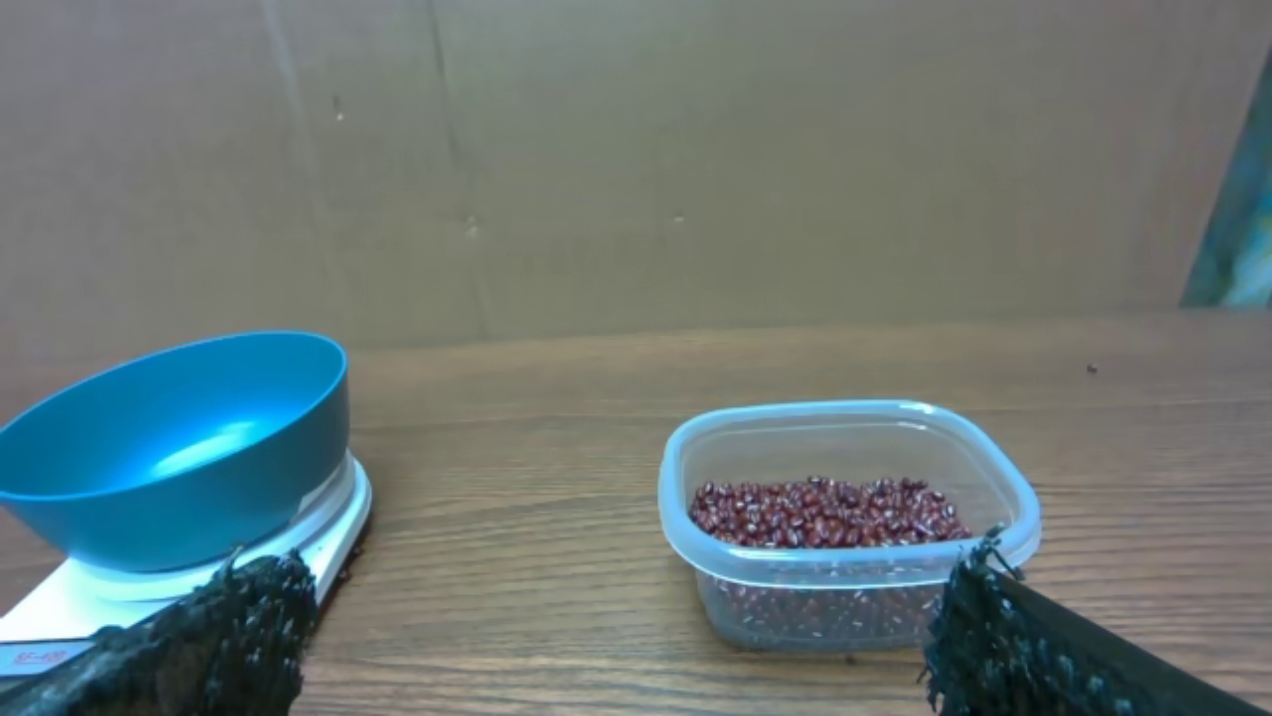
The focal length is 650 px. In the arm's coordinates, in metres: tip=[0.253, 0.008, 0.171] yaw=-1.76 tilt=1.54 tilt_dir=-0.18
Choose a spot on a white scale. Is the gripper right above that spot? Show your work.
White scale: pixel (90, 597)
Where the gripper would land: below the image
Gap right in the image ≈ -0.285 m
Gap up in the image ≈ 0.161 m
Image right, in the arm's axes = (cos(yaw), sin(yaw)) = (cos(-1.76), sin(-1.76)) = (-0.188, -0.982)
Image up, in the arm's axes = (-sin(yaw), cos(yaw)) = (0.982, -0.188)
Move = gap right · image right + gap up · image up = -0.285 · (-0.188, -0.982) + 0.161 · (0.982, -0.188) = (0.212, 0.250) m
New position = tip + move = (0.253, 0.008) + (0.212, 0.250) = (0.465, 0.258) m
Distance to move = √(0.212² + 0.250²) = 0.328 m
Lined up (within 0.02 m)? 0.328 ≥ 0.02, so no
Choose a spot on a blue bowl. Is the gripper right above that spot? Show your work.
Blue bowl: pixel (140, 498)
Where the gripper would land: below the image
Gap right in the image ≈ -0.218 m
Gap up in the image ≈ 0.147 m
Image right, in the arm's axes = (cos(yaw), sin(yaw)) = (cos(-1.76), sin(-1.76)) = (-0.188, -0.982)
Image up, in the arm's axes = (-sin(yaw), cos(yaw)) = (0.982, -0.188)
Move = gap right · image right + gap up · image up = -0.218 · (-0.188, -0.982) + 0.147 · (0.982, -0.188) = (0.185, 0.186) m
New position = tip + move = (0.253, 0.008) + (0.185, 0.186) = (0.438, 0.194) m
Distance to move = √(0.185² + 0.186²) = 0.262 m
Lined up (within 0.02 m)? 0.262 ≥ 0.02, so no
